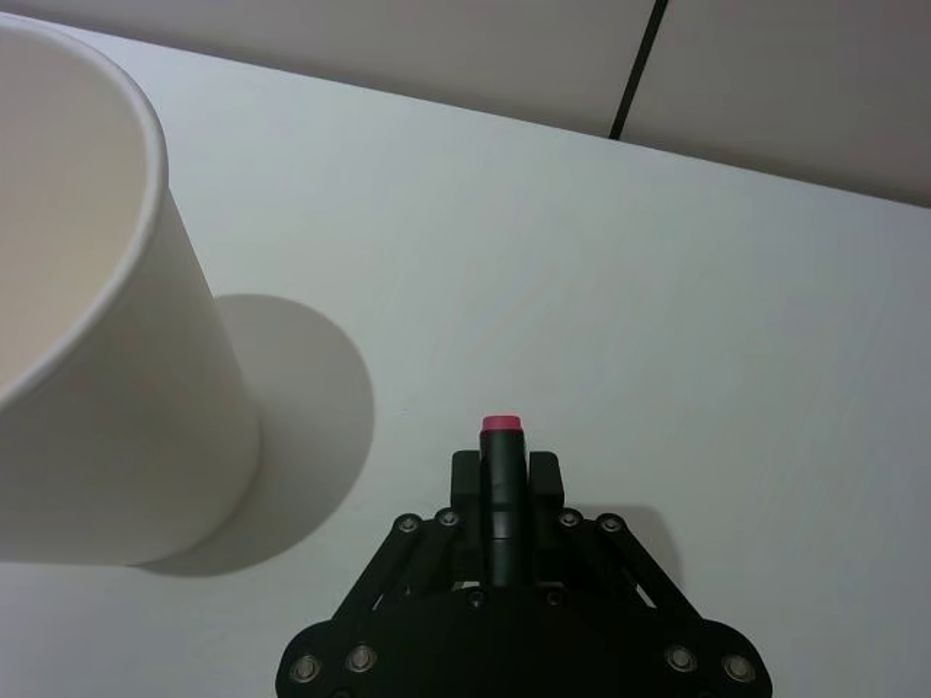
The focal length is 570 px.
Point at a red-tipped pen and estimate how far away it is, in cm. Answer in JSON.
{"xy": [501, 436], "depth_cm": 16.3}
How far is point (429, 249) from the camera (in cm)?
20.7
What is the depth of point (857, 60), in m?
0.210
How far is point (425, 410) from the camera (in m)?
0.179
